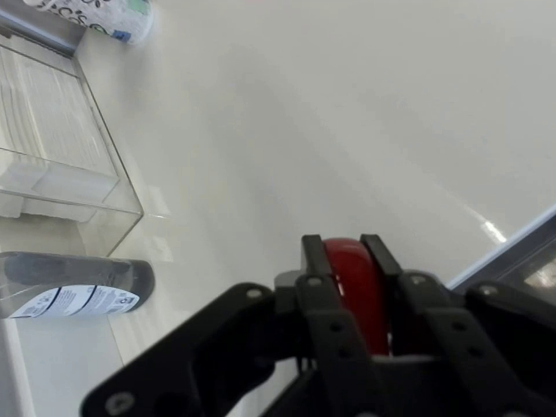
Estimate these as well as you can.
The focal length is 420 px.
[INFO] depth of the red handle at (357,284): 14.3 centimeters
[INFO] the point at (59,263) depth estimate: 38.8 centimeters
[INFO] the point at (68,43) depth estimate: 65.5 centimeters
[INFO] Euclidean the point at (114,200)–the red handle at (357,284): 45.4 centimeters
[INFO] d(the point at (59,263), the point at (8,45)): 37.4 centimeters
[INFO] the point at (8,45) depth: 57.7 centimeters
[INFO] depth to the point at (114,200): 53.1 centimeters
